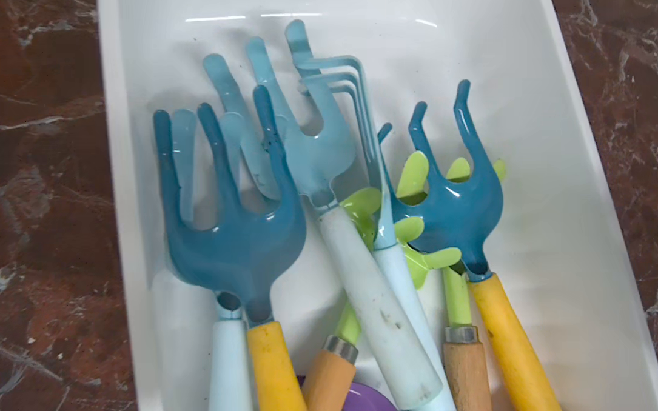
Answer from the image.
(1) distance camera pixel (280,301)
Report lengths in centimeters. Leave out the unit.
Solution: 23.5
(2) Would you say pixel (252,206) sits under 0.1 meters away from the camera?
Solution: No
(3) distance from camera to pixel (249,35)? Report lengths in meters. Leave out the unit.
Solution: 0.254
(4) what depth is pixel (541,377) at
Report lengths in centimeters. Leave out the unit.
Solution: 25.7
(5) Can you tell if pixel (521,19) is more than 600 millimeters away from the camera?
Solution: No
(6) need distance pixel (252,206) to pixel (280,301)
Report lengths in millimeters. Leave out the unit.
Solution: 54
